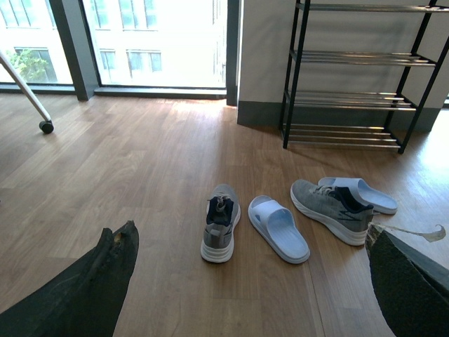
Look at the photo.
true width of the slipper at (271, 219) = 9.6 cm
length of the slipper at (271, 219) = 22.3 cm
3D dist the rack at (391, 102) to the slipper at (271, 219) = 85.5 cm
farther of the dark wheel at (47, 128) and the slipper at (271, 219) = the dark wheel
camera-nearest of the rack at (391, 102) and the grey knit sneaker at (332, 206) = the grey knit sneaker
